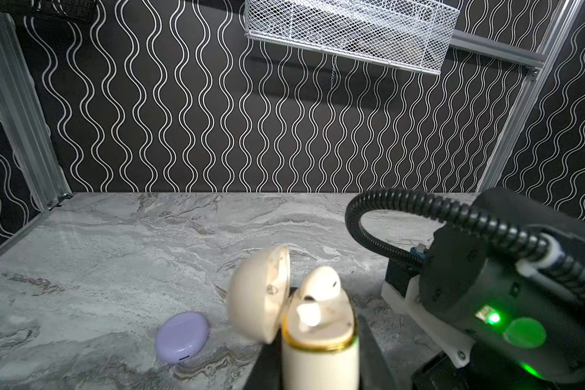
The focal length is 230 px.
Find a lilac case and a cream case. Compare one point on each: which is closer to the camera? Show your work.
Lilac case: pixel (183, 332), depth ≈ 25.6 cm
Cream case: pixel (323, 387), depth ≈ 6.0 cm
Compare the depths: 6.0 < 25.6
Answer: cream case
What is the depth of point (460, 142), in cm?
77.9
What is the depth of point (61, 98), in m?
0.44
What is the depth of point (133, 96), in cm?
46.9
